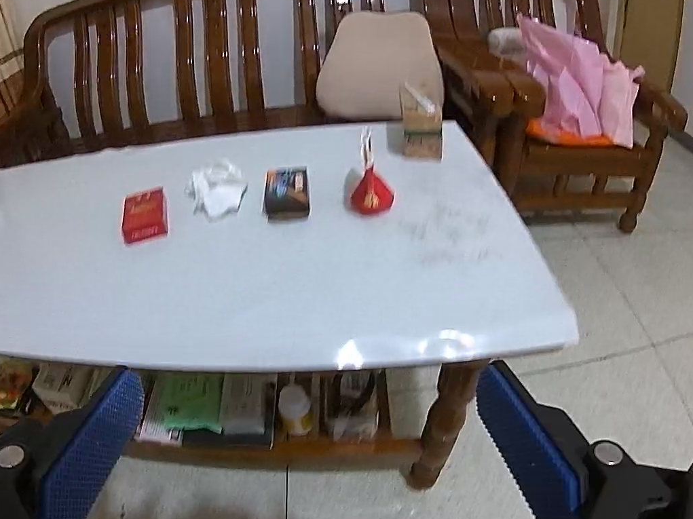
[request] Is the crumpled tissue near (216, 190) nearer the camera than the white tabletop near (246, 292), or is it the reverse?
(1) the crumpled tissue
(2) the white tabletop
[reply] (2)
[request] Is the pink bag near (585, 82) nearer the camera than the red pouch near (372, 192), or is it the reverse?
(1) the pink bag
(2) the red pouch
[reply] (2)
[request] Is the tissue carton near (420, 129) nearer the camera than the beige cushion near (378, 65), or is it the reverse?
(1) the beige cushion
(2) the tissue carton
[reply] (2)
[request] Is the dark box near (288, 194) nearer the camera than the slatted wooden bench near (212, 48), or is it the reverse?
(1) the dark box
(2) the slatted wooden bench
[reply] (1)
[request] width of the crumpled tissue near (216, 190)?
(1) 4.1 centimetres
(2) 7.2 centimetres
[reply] (2)
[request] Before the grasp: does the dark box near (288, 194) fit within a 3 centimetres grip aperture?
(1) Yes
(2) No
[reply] (2)
